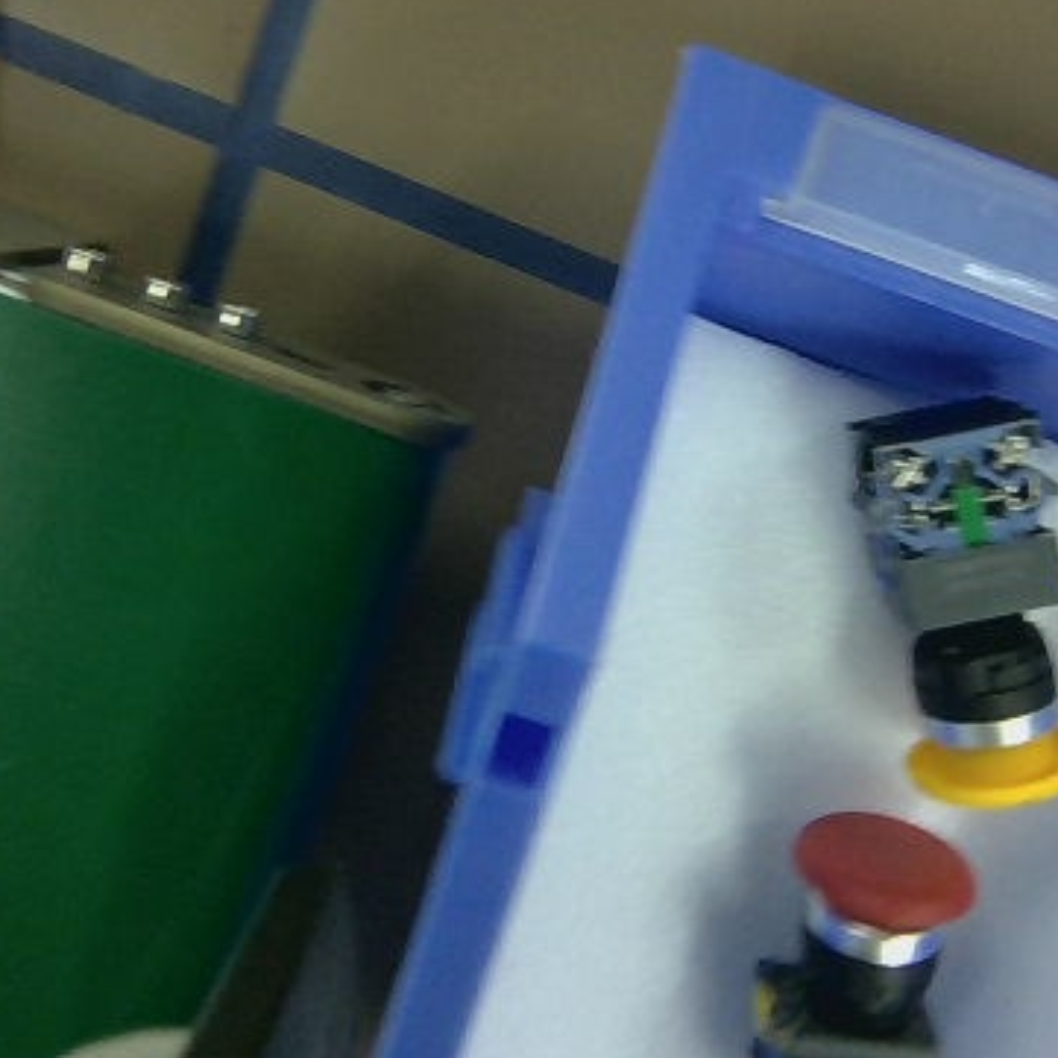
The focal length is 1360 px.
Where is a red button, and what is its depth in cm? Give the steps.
Position in the image: (883, 871)
Edges: (796, 847), (974, 897)
Size in pixels = sqrt((974 - 796)**2 + (897 - 847)**2) = 185 px
True size ~ 3.7 cm
Depth = focal length * true size / size in pixels = 1360 * 3.7 / 185 = 27.2 cm
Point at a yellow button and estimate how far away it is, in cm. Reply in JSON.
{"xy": [997, 766], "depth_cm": 28.5}
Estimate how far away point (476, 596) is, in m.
0.327
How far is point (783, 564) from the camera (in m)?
0.298
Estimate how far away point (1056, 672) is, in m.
0.283
